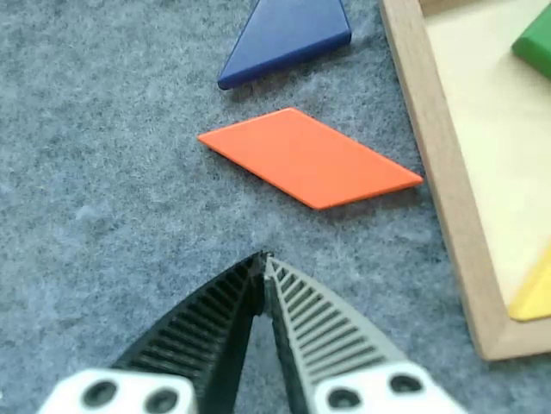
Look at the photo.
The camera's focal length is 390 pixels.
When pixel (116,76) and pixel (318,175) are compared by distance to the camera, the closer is pixel (318,175).
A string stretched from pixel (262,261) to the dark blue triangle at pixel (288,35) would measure 0.074 m.
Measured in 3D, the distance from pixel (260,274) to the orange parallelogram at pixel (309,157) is 0.040 m.
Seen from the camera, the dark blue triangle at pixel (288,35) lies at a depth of 0.128 m.
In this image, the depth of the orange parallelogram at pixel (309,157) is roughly 0.124 m.
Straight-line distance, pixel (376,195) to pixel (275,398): 0.076 m.
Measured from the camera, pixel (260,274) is 0.117 m away.
